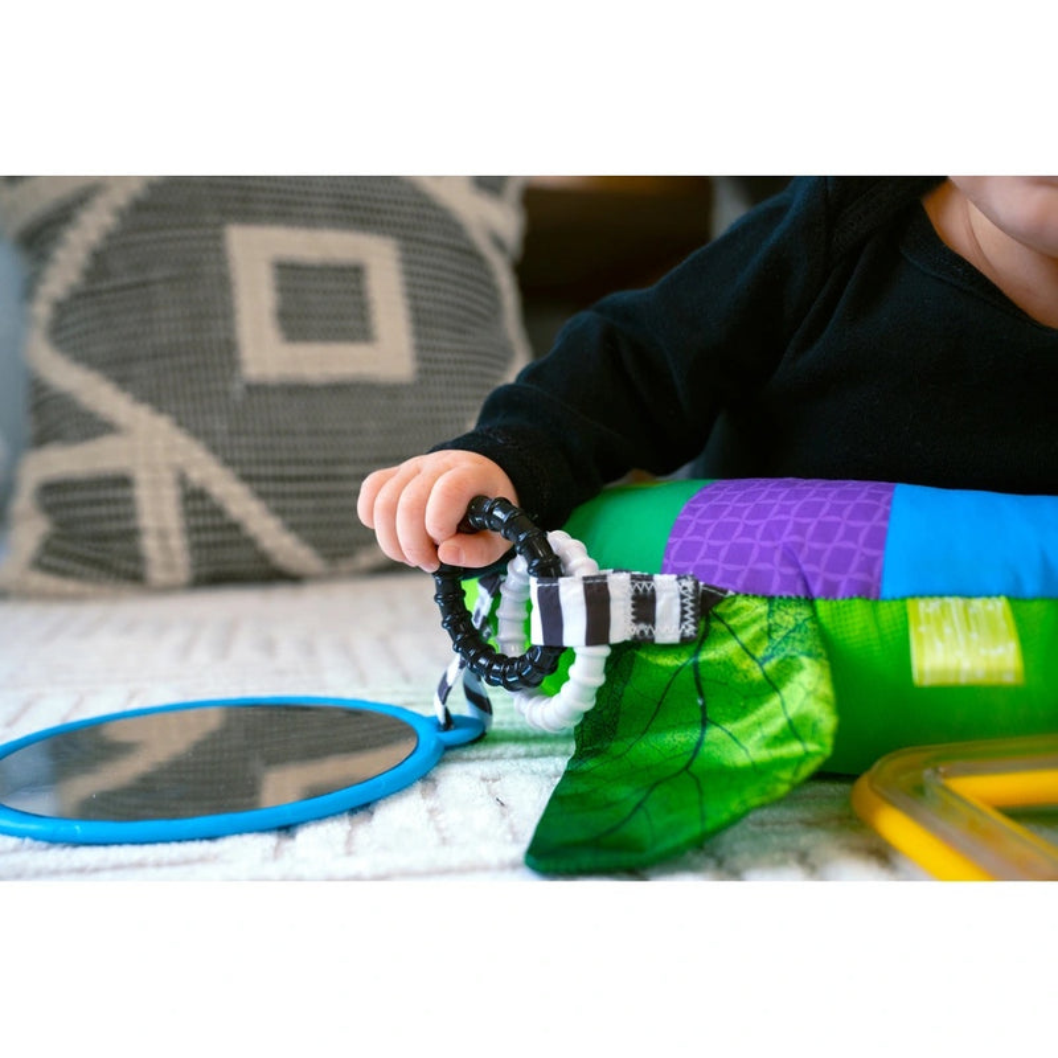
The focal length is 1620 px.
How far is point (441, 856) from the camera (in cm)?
52.9
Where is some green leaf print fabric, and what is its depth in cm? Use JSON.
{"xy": [691, 739], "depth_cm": 56.3}
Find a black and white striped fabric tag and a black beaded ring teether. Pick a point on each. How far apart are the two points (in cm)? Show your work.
Black and white striped fabric tag: at (616, 607), depth ~ 57.4 cm
Black beaded ring teether: at (462, 618), depth ~ 61.9 cm
Gap in the image plane ~ 5.7 cm
Depth gap = 61.9 - 57.4 = 4.5 cm
Straight-line distance = sqrt(gap in the image plane**2 + depth gap**2) = sqrt(5.7**2 + 4.5**2) = 7.3 cm
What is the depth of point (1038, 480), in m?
0.672
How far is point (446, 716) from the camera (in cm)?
64.2
